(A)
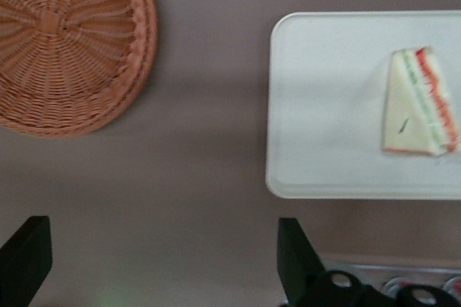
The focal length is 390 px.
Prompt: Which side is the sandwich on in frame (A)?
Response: Right

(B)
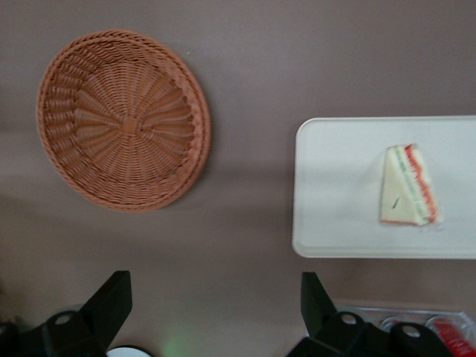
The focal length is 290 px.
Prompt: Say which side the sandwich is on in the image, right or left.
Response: Right

